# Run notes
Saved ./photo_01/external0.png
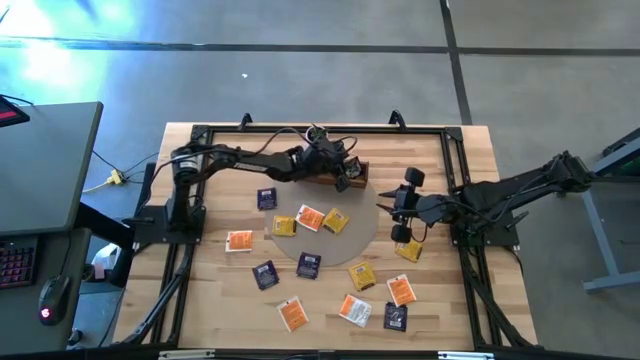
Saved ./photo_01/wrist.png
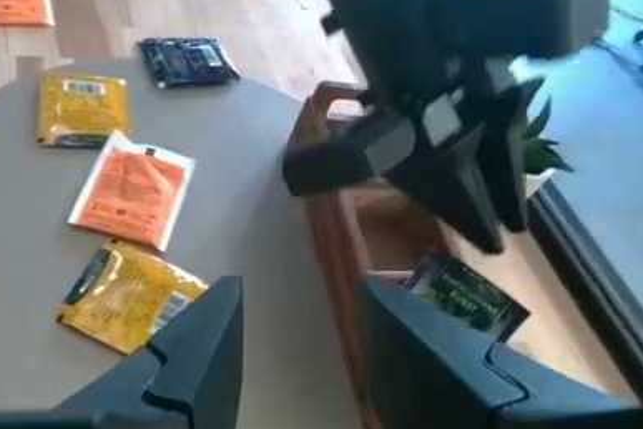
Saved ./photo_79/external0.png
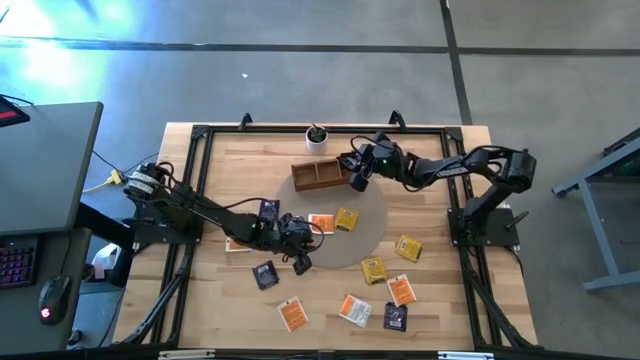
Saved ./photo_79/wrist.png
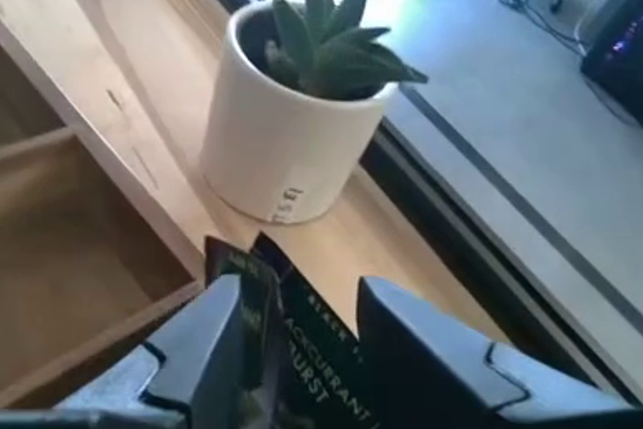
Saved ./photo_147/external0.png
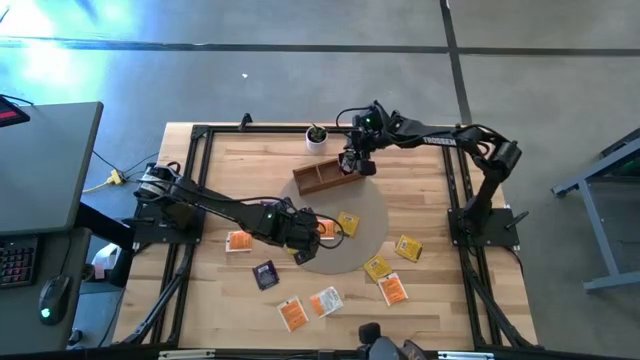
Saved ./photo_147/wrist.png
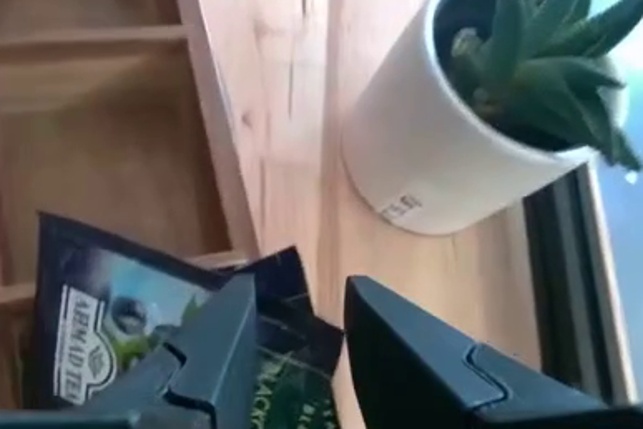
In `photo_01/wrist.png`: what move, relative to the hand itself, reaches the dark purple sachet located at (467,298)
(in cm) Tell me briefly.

You'd move 9.4 centimeters to the right, 8.1 centimeters down and 13.7 centimeters forward.

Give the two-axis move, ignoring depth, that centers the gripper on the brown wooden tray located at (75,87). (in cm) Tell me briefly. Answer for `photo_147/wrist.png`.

Go 7.5 centimeters to the left and 2.8 centimeters up.

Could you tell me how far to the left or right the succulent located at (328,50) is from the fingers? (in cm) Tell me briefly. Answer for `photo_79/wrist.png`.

1.8 centimeters to the right, roughly.

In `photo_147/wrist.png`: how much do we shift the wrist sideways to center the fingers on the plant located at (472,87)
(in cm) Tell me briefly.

Should be 5.7 centimeters to the right.

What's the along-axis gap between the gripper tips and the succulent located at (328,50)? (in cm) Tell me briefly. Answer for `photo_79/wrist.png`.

12.6 centimeters or so.

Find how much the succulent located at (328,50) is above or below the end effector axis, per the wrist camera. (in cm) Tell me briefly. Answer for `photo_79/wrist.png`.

You need 3.8 centimeters up.

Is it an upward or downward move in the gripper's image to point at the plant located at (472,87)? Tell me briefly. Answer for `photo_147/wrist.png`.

The gripper should go up.

